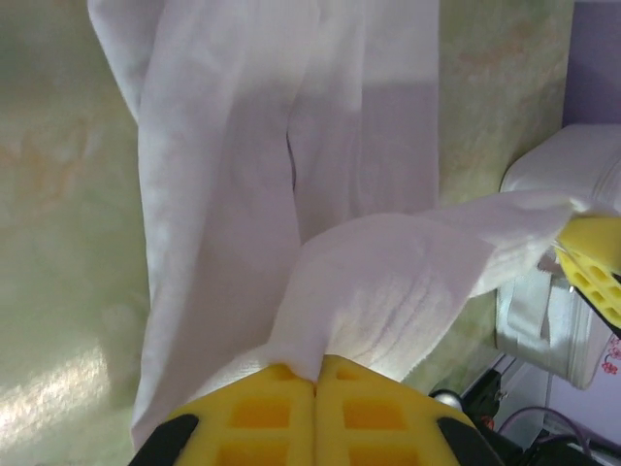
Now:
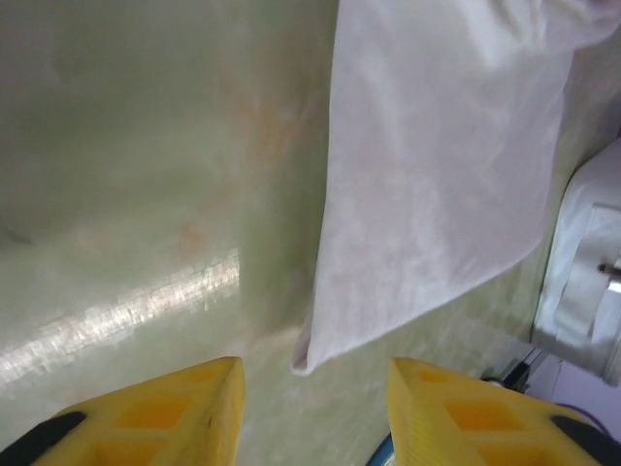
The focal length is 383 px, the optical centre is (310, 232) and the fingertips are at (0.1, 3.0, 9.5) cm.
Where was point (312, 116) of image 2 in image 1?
[100, 150]
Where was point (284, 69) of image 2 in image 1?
[47, 111]
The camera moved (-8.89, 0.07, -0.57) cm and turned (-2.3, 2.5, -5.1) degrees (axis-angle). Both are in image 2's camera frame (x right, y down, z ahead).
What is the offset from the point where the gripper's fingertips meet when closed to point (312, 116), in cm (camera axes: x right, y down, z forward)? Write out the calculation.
In image 1: (100, 150)
Lens distortion: small
With the camera's turn undone = (100, 150) rotated by (2.3, -2.5, 5.1) degrees = (85, 112)
Disparity in x = 85 - 312 = -227 px
Pixels from centre = 85 - 310 = -225 px
Depth = (focal length * move right - pixels from centre * move ahead) / disparity = (383 * (-8.89) - (-225) * (-0.57)) / (-227) = (-3404.87 - 128.25) / (-227) = -3533.12 / (-227) = 15.6 cm
Right of the camera = (x - centre x) * depth / focal length = (312 - 310) * 15.6 / 383 = 0.1 cm
Down from the camera = (y - centre y) * depth / focal length = (116 - 232) * 15.6 / 383 = -4.7 cm
Offset = (right, down, depth) - fingertips = (0.1, -4.7, 15.6) - (0.1, 3.0, 9.5) = (0.0, -7.7, 6.1) cm
Between the fingers? no
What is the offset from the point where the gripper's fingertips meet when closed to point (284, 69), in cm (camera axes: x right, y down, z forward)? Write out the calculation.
In image 1: (47, 111)
Lens distortion: small
With the camera's turn undone = (47, 111) rotated by (2.3, -2.5, 5.1) degrees = (31, 65)
Disparity in x = 31 - 284 = -253 px
Pixels from centre = 31 - 310 = -279 px
Depth = (focal length * move right - pixels from centre * move ahead) / disparity = (383 * (-8.89) - (-279) * (-0.57)) / (-253) = (-3404.87 - 159.03) / (-253) = -3563.9 / (-253) = 14.1 cm
Right of the camera = (x - centre x) * depth / focal length = (284 - 310) * 14.1 / 383 = -1.0 cm
Down from the camera = (y - centre y) * depth / focal length = (69 - 232) * 14.1 / 383 = -6.0 cm
Offset = (right, down, depth) - fingertips = (-1.0, -6.0, 14.1) - (0.1, 3.0, 9.5) = (-1.1, -9.0, 4.6) cm
Between the fingers? no
